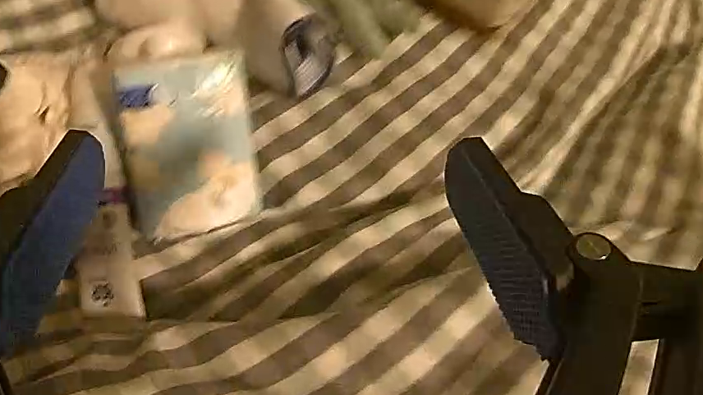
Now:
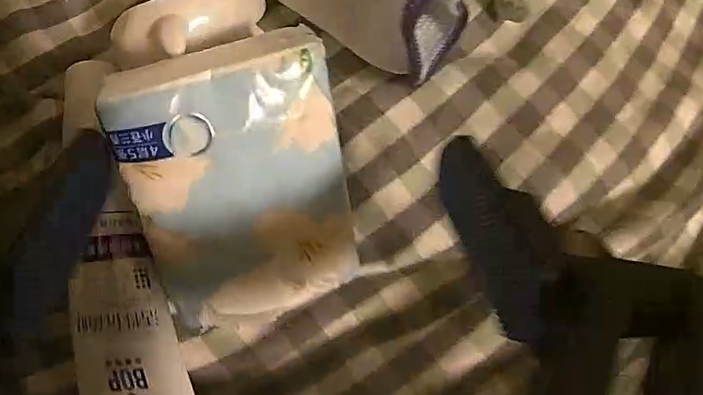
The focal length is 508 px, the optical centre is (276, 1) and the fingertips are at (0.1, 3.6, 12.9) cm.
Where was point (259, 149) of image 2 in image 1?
[202, 110]
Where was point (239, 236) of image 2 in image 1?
[188, 166]
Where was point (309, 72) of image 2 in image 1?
[232, 68]
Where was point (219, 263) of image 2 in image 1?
[173, 187]
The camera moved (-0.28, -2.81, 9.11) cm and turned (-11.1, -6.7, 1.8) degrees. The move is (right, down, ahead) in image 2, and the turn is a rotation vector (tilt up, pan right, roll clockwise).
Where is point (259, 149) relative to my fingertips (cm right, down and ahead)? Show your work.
Match in image 1: (202, 110)
Lens distortion: small
Without the rotation = (202, 110) rotated by (11.1, 6.7, -1.8) degrees = (265, 11)
Shift in y = 11 - 149 = -138 px
Pixels from centre = 11 - 1 = 10 px
Depth = (focal length · move down - pixels from centre · move ahead) / shift = (508 · (-2.81) - 10 · 9.11) / (-138) = (-1427.48 - 91.1) / (-138) = -1518.58 / (-138) = 11.0 cm
Right of the camera = (x - centre x) · depth / focal length = (259 - 276) · 11.0 / 508 = -0.4 cm
Down from the camera = (y - centre y) · depth / focal length = (149 - 1) · 11.0 / 508 = 3.2 cm
Offset = (right, down, depth) - fingertips = (-0.4, 3.2, 11.0) - (0.1, 3.6, 12.9) = (-0.5, -0.4, -1.9) cm
Would the fingertips close on that exact spot? yes
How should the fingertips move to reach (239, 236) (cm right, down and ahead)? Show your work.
Match in image 1: (188, 166)
Lens distortion: large, but it mostly cancels out here
Without the rotation = (188, 166) rotated by (11.1, 6.7, -1.8) degrees = (254, 63)
Shift in y = 63 - 236 = -173 px
Pixels from centre = 63 - 1 = 62 px
Depth = (focal length · move down - pixels from centre · move ahead) / shift = (508 · (-2.81) - 62 · 9.11) / (-173) = (-1427.48 - 564.82) / (-173) = -1992.3 / (-173) = 11.5 cm
Right of the camera ≈ -0.9 cm
Down from the camera ≈ 5.8 cm
Offset = (right, down, depth) - fingertips = (-0.9, 5.8, 11.5) - (0.1, 3.6, 12.9) = (-1.0, 2.2, -1.4) cm
Would the fingertips close on that exact spot? maybe
